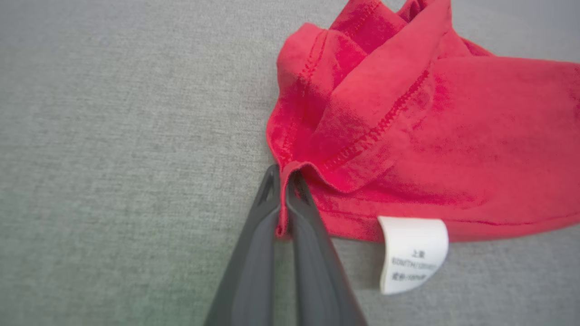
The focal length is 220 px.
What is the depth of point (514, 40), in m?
0.225
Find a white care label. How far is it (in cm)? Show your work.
Location: (413, 253)
Edges: (413, 218), (414, 288)
Apparent size = √((414 - 413)² + (288 - 218)²) = 70 px
True size ≈ 2.7 cm
Depth = focal length · true size / apparent size = 220 · 2.7 / 70 = 8.5 cm
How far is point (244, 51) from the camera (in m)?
0.149
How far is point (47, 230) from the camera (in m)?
0.083
